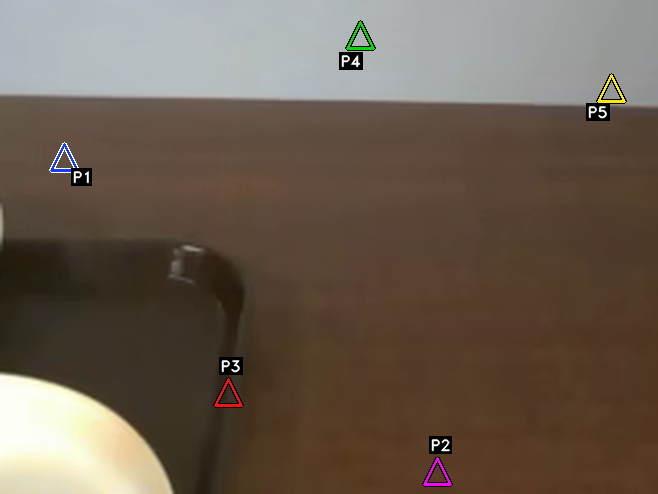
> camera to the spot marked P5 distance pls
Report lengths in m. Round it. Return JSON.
{"value_m": 0.62}
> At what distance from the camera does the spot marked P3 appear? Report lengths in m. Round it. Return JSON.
{"value_m": 0.36}
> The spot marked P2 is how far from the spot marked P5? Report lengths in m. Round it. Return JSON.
{"value_m": 0.39}
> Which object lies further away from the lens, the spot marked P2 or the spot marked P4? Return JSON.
{"value": "spot marked P4"}
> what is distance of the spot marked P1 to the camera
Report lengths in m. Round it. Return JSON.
{"value_m": 0.55}
